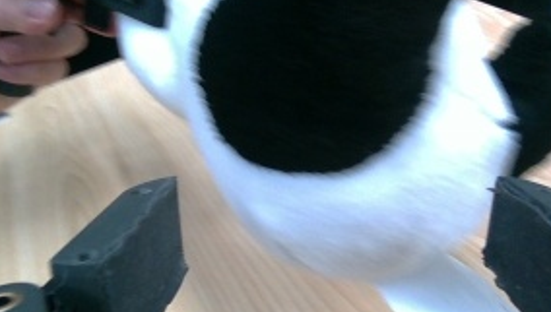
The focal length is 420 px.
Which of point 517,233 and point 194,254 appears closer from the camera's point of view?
point 517,233

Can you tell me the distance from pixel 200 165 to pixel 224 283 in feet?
0.373

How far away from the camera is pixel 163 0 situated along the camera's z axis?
208mm

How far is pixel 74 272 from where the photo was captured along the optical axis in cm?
6.4

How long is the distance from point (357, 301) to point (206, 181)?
0.150m

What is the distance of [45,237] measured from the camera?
30.8 cm

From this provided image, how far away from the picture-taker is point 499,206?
0.086m

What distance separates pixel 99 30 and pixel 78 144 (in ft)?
0.545

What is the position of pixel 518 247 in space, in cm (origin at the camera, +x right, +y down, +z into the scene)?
(4.8, 1.8, 8.0)

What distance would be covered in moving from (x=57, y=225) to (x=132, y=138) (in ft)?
0.329

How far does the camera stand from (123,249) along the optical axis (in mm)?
69

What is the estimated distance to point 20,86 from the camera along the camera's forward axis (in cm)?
26.4

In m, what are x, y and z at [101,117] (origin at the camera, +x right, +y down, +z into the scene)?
(-0.165, -0.037, 0.415)

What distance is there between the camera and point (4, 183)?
0.363m

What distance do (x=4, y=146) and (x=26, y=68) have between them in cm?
18.3

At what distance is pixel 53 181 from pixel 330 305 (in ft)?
0.831

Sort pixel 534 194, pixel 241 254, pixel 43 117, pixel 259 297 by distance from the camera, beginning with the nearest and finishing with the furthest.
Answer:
pixel 534 194 → pixel 259 297 → pixel 241 254 → pixel 43 117

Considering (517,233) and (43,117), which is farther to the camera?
(43,117)

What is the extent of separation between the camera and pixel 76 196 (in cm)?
33.5

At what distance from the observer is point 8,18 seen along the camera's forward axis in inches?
9.05

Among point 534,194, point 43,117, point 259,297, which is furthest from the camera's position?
point 43,117

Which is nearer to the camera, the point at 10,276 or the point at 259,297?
the point at 259,297

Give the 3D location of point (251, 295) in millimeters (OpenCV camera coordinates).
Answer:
(-14, 82, 244)
